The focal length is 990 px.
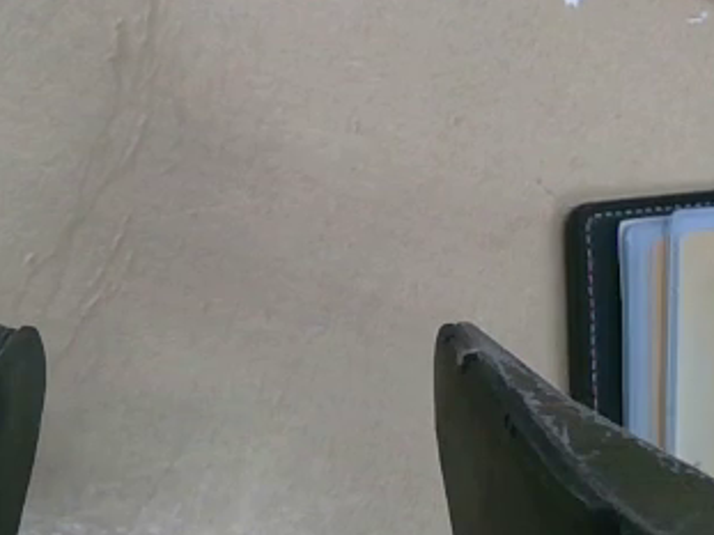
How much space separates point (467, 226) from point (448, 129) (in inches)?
0.88

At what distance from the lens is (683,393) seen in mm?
247

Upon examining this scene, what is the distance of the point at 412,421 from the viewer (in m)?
0.228

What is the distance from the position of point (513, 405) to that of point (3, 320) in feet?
0.385

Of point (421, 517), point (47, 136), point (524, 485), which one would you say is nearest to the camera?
point (524, 485)

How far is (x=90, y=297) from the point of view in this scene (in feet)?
0.643

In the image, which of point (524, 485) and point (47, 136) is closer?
point (524, 485)

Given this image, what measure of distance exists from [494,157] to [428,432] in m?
0.065

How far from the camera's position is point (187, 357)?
20.5 centimetres

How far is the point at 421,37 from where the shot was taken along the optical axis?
217 mm

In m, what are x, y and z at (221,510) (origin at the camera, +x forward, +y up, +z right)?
(0.213, -0.051, -0.029)

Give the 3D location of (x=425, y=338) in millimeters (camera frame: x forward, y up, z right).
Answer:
(227, -16, 15)

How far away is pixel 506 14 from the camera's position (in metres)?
0.225

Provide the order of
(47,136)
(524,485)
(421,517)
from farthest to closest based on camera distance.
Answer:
1. (421,517)
2. (47,136)
3. (524,485)

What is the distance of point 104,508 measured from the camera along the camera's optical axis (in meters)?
0.203

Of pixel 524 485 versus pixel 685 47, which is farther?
pixel 685 47

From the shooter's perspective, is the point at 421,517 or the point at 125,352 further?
the point at 421,517

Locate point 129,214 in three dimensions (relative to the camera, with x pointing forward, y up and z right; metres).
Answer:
(0.197, 0.011, -0.046)

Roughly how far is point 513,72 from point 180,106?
0.078 meters

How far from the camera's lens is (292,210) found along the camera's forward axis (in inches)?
8.27

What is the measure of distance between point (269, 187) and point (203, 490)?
6.5 centimetres

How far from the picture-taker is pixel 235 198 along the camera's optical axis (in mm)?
205

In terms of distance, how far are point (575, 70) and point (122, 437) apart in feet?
0.433
